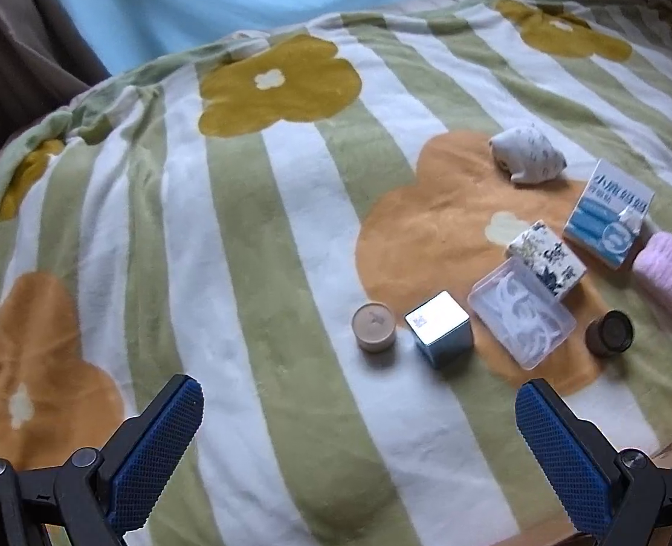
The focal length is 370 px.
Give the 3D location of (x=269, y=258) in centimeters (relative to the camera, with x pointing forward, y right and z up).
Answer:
(35.9, -6.4, 1.5)

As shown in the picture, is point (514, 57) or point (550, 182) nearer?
point (550, 182)

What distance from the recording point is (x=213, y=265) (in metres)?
0.360

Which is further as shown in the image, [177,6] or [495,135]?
[177,6]

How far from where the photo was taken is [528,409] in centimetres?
9.8

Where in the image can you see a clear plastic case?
(521, 311)

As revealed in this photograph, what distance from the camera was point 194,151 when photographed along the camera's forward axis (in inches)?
17.67

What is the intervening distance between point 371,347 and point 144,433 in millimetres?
218

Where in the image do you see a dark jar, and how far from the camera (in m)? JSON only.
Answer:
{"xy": [610, 332], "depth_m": 0.233}

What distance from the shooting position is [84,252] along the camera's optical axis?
1.168ft

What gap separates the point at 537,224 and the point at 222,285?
11.69 inches

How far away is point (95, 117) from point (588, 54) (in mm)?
885

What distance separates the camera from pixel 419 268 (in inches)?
12.71

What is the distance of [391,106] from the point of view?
441 millimetres

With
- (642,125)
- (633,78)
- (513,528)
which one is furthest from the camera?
(633,78)

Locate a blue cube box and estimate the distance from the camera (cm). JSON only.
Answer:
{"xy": [439, 337], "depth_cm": 25.1}

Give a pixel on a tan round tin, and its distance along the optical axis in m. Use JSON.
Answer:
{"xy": [374, 326], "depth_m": 0.283}

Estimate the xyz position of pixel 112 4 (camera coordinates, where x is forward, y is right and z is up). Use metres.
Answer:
(0.661, -0.615, 0.713)

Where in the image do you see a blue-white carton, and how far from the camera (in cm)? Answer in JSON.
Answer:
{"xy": [610, 223], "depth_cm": 26.8}

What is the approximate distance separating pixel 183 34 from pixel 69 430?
0.971 meters

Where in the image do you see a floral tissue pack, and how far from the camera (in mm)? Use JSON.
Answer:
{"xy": [546, 260], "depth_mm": 270}

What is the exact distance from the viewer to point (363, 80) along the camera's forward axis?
0.482m

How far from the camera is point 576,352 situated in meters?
0.254
